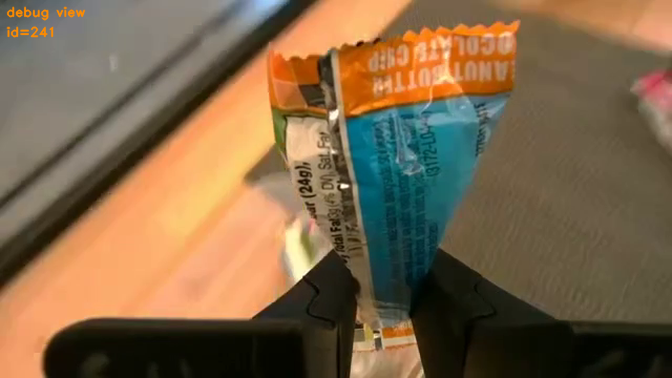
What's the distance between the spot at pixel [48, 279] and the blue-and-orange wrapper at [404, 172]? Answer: 361mm
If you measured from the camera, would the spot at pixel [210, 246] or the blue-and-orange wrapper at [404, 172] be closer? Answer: The blue-and-orange wrapper at [404, 172]
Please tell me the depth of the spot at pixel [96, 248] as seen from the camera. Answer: 304mm
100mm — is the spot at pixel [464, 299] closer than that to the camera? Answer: Yes
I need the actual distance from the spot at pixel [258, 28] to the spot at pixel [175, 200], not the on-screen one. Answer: 265mm
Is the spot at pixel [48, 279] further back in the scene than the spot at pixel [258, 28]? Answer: No
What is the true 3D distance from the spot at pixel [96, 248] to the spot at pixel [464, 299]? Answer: 343mm
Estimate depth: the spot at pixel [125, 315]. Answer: 283mm
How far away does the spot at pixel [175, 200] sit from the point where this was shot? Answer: 324mm
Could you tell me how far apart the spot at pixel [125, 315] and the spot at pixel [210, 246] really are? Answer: 89mm
